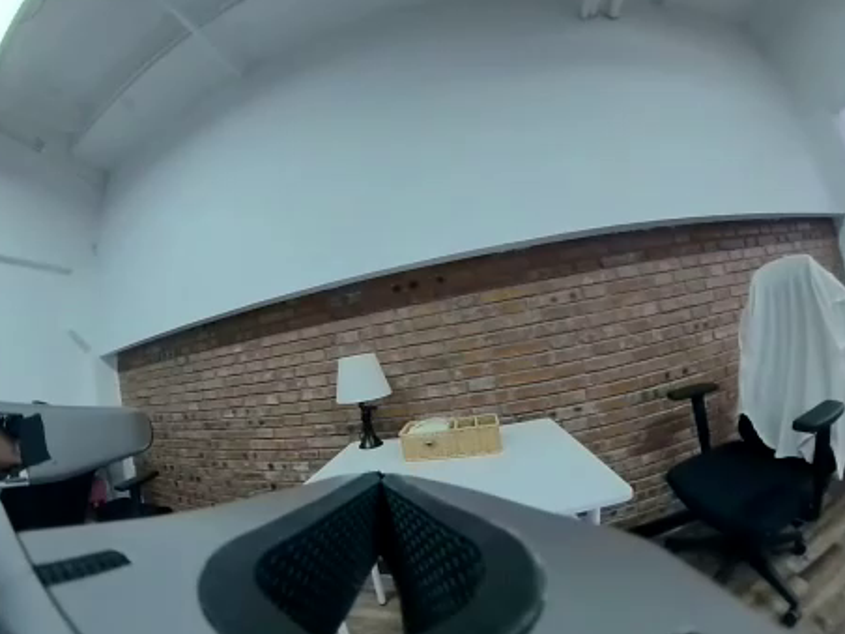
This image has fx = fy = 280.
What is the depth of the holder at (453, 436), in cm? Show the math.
Actual size ≈ 29.3 cm
Edges: (401, 441), (498, 433)
Apparent size = √((498 − 401)² + (441 − 433)²) = 97 px
Depth = focal length × actual size / apparent size = 280 × 29.3 / 97 = 84.6 cm
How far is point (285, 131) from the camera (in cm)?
124.6
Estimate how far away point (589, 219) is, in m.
0.911
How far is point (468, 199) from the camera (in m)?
1.026
